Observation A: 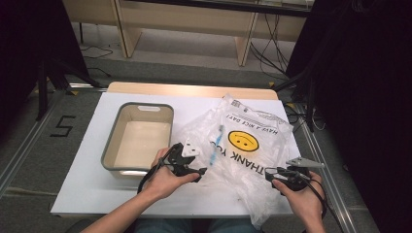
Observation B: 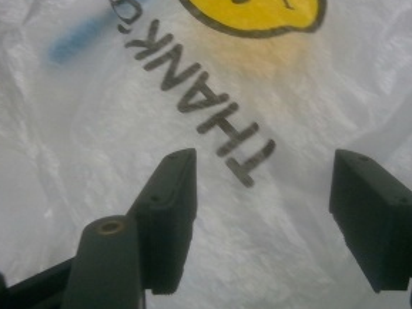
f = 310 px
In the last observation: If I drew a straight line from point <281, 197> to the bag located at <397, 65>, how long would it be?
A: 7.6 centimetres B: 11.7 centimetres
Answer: B
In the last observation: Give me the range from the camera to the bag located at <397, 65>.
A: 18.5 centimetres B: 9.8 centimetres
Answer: A
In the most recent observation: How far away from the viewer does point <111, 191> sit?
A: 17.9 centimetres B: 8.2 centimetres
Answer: A
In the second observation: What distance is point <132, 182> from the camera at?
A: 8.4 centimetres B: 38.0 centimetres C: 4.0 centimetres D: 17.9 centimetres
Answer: D
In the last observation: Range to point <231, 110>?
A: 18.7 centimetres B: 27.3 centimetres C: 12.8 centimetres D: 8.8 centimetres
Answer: A
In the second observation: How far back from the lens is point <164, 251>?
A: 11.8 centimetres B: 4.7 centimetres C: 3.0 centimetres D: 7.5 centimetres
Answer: D
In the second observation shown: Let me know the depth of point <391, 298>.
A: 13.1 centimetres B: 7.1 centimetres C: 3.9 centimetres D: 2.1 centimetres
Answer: A
